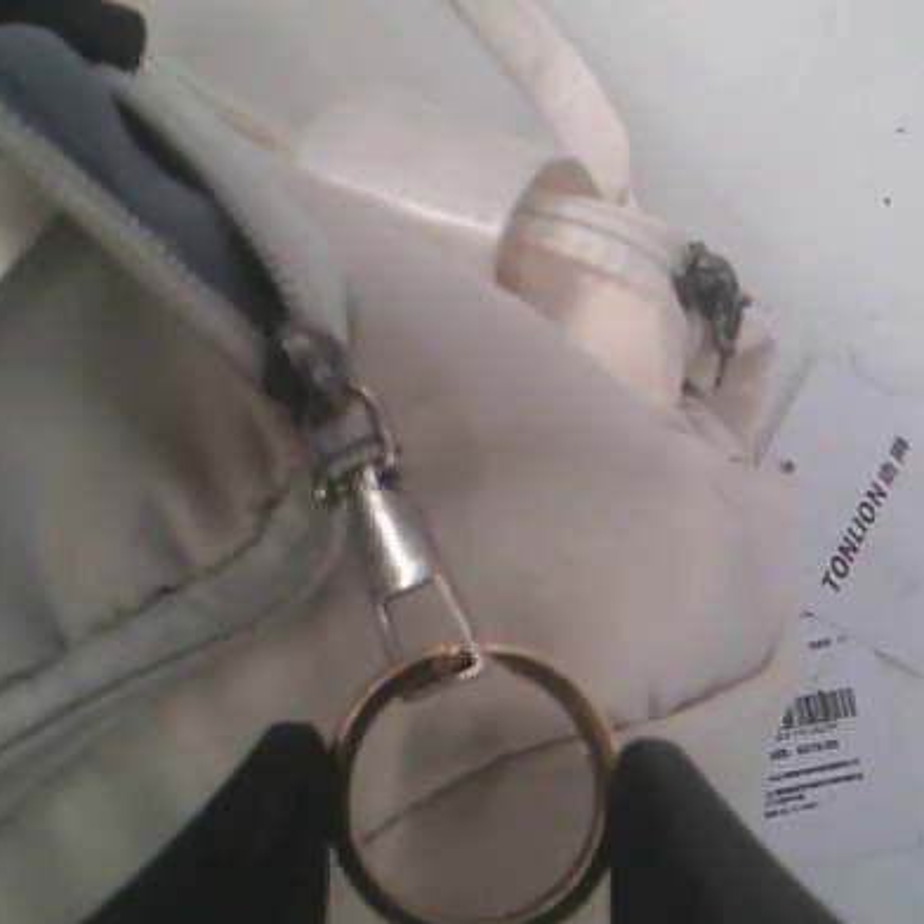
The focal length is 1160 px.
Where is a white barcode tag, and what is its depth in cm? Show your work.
Location: (837, 800)
Opposite edges: (840, 632), (840, 856)
Apparent size = 856 − 632 = 224 px
Real size ≈ 6.1 cm
Distance from the camera = focal length × real size ÷ apparent size = 1160 × 6.1 ÷ 224 = 31.6 cm
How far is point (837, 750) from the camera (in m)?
0.322
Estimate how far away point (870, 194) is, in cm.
34.5
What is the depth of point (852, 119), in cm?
34.8
